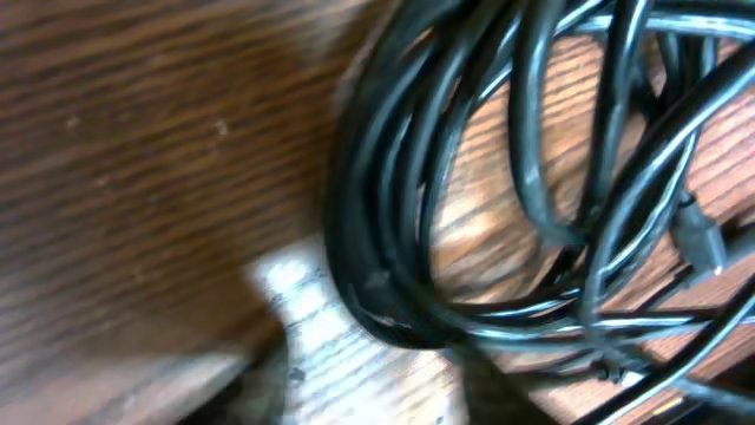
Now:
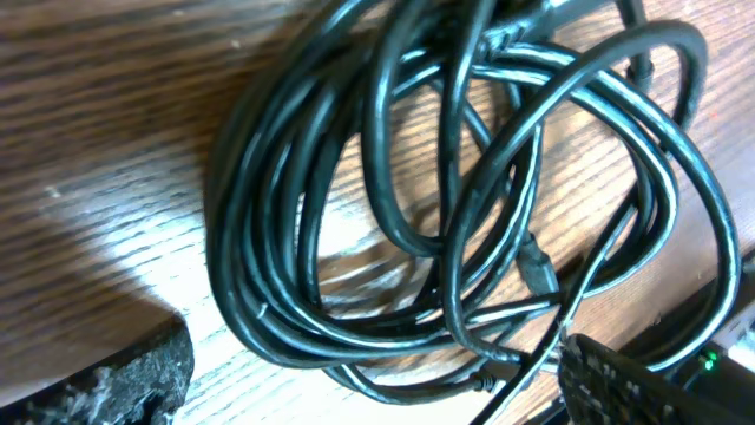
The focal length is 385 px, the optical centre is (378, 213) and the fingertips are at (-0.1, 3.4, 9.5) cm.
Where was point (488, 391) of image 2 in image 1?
[614, 382]
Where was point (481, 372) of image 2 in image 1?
[607, 362]
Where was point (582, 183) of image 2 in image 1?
[752, 133]
